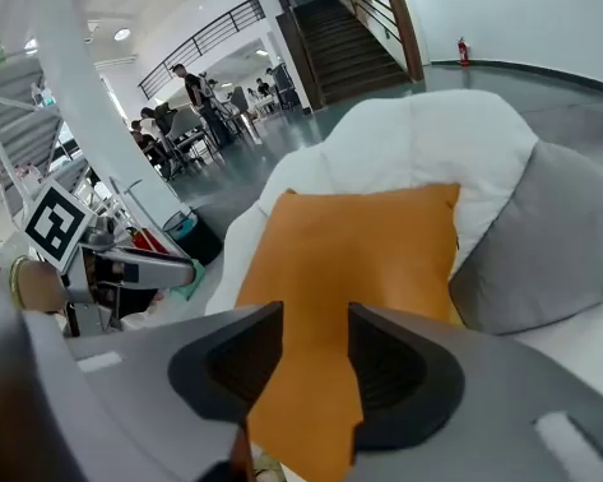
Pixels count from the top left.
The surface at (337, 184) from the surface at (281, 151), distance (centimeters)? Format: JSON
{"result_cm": 105.7}
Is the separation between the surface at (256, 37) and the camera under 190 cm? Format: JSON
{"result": false}
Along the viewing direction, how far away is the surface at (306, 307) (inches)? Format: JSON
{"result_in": 11.7}
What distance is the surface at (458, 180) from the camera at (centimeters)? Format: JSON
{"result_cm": 24.4}
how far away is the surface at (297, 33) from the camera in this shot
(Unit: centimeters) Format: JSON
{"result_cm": 150.2}
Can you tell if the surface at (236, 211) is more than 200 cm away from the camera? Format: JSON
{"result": false}
